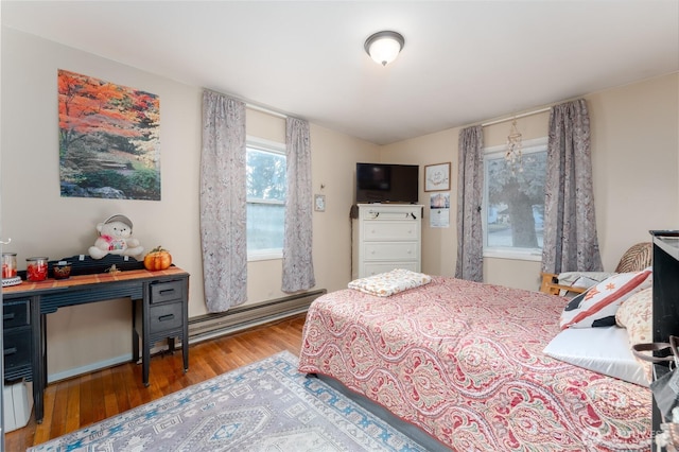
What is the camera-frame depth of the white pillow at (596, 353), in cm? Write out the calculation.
Edge pixels: (543, 350), (650, 382)
True span across the line of sight ~ 42.0 cm
Span in the image = sqrt((650 - 543)**2 + (382 - 350)**2) = 112 px
Focal length ~ 280 px
Depth = focal length * true span / span in the image = 280 * 42.0 / 112 = 105.0 cm
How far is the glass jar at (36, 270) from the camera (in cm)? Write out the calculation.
Edge pixels: (37, 257), (37, 281)
True span across the line of sight ~ 16.3 cm
Span in the image = 281 - 257 = 24 px
Depth = focal length * true span / span in the image = 280 * 16.3 / 24 = 190.2 cm
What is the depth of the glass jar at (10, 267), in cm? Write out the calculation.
Edge pixels: (9, 252), (9, 278)
True span across the line of sight ~ 16.2 cm
Span in the image = 278 - 252 = 26 px
Depth = focal length * true span / span in the image = 280 * 16.2 / 26 = 174.5 cm
